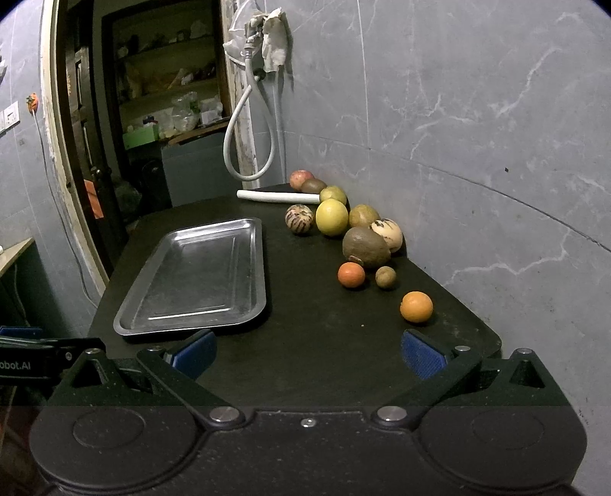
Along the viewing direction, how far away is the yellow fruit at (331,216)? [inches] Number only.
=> 17.9
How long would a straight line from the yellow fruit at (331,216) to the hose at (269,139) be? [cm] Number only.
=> 62.9
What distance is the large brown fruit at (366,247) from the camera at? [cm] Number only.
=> 36.5
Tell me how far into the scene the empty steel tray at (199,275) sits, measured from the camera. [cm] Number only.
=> 41.4
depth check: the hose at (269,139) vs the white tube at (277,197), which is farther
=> hose
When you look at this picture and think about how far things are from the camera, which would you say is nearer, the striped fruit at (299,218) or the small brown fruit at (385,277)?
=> small brown fruit
